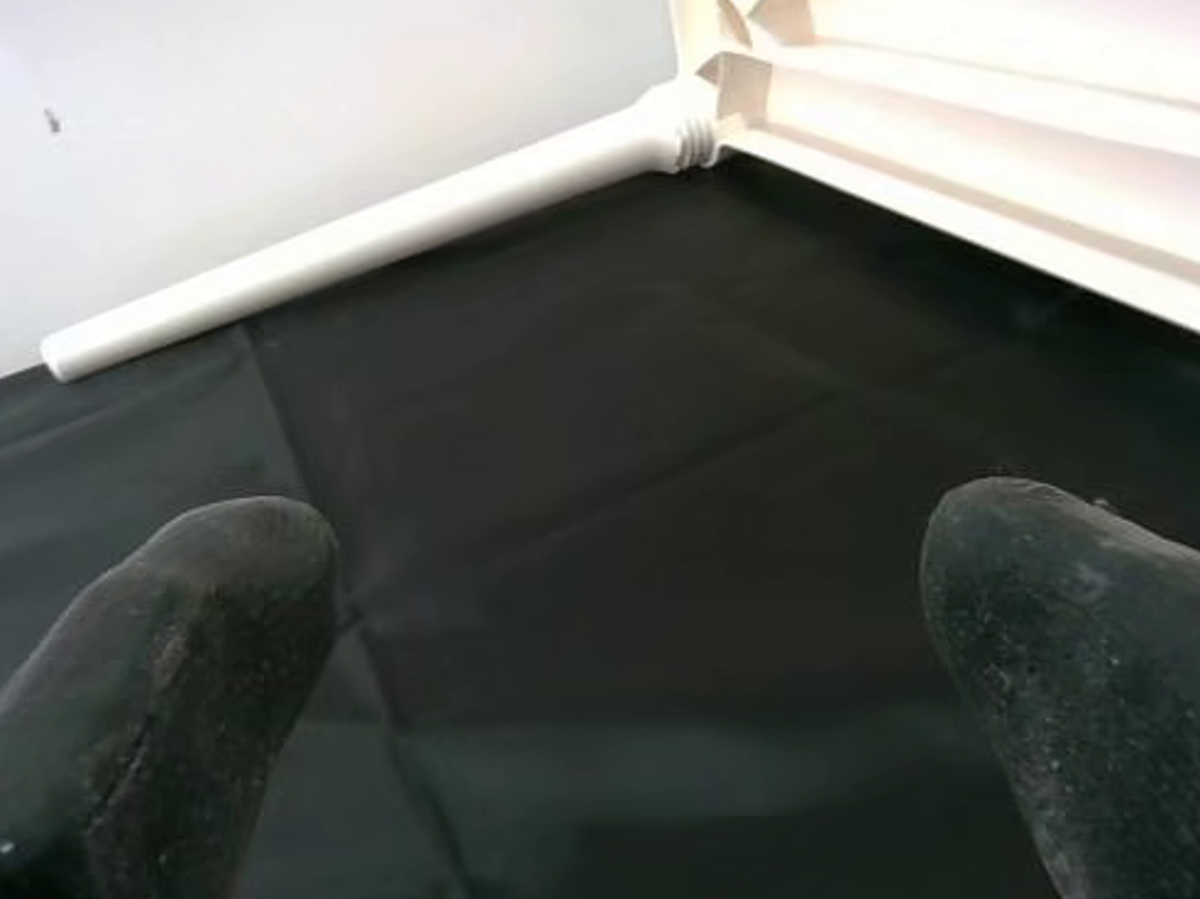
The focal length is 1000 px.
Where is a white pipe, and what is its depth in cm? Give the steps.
Pixel: (665, 133)
Endpoints: (43, 342), (714, 115)
Apparent span = √((714 - 43)² + (342 - 115)²) = 708 px
Real span ≈ 38.7 cm
Depth = focal length · real span / apparent span = 1000 · 38.7 / 708 = 54.7 cm
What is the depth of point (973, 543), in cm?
8.9
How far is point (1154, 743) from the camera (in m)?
0.067
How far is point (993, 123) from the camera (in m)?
0.356
